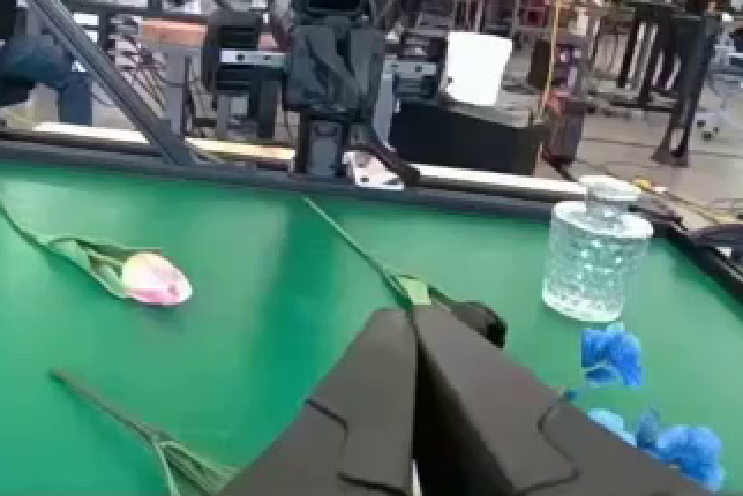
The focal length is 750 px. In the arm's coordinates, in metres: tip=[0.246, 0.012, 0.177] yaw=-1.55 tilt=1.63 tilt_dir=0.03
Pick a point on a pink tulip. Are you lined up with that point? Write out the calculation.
Pink tulip: at (155, 284)
Going straight down, the gripper lands: below the image
Gap right in the image ≈ -0.108 m
Gap up in the image ≈ 0.370 m
Image right, in the arm's axes = (cos(yaw), sin(yaw)) = (cos(-1.55), sin(-1.55)) = (0.021, -1.000)
Image up, in the arm's axes = (-sin(yaw), cos(yaw)) = (1.000, 0.021)
Move = gap right × image right + gap up × image up = -0.108 × (0.021, -1.000) + 0.370 × (1.000, 0.021) = (0.368, 0.116) m
New position = tip + move = (0.246, 0.012) + (0.368, 0.116) = (0.614, 0.128) m
Length of the move = √(0.368² + 0.116²) = 0.386 m
Lined up (within 0.02 m)? 0.386 ≥ 0.02, so no
